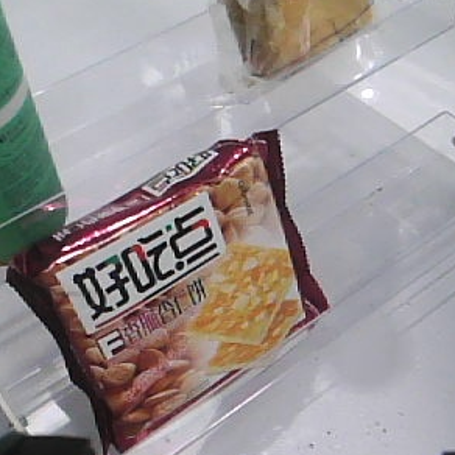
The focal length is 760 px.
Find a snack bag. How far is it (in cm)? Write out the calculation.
Pixel: (170, 292)
Edges: (64, 357), (292, 222)
Size in pixels = √((292 - 64)² + (357 - 222)²) = 265 px
True size ≈ 13.3 cm
Distance from the camera = focal length × true size / size in pixels = 760 × 13.3 / 265 = 38.1 cm
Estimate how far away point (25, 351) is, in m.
0.456
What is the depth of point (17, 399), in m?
0.436
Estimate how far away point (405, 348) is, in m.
0.445
